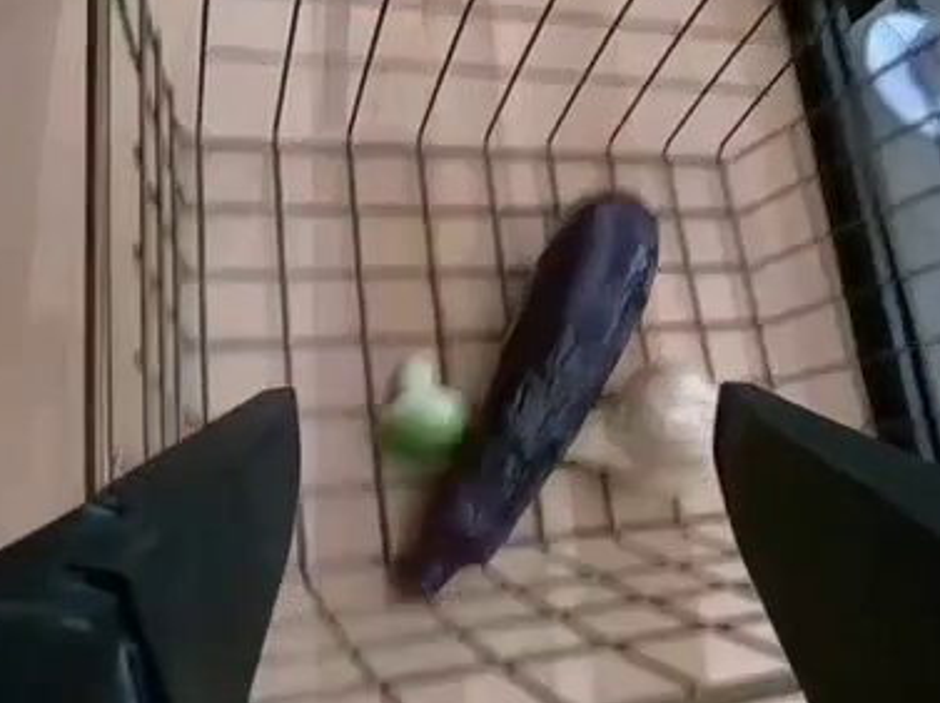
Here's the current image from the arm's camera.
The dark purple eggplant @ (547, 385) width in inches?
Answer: 1.3 inches
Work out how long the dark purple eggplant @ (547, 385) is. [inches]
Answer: 5.7 inches
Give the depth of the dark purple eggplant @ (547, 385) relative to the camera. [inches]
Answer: 10.5 inches
